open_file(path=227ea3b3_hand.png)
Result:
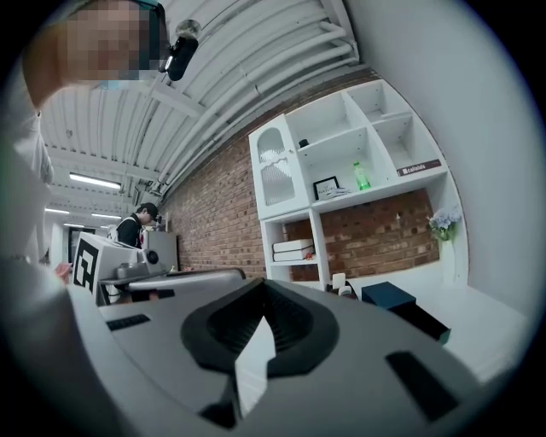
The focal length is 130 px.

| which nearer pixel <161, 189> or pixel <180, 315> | pixel <180, 315> |
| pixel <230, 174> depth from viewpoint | 142.8 centimeters |
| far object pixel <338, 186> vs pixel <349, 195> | pixel <338, 186> |
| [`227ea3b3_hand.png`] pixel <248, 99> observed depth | 102.3 centimeters |
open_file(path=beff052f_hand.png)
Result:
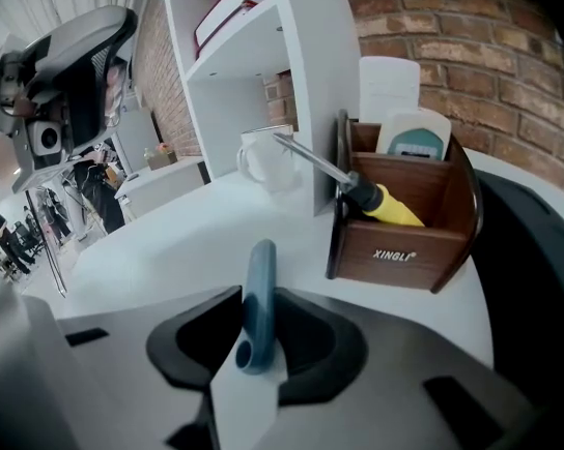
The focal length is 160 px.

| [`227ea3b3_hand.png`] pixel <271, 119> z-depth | 118.8 centimeters |
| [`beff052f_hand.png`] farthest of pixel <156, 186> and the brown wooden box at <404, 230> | pixel <156, 186> |
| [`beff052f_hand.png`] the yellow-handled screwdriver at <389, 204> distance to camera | 8.6 centimeters |
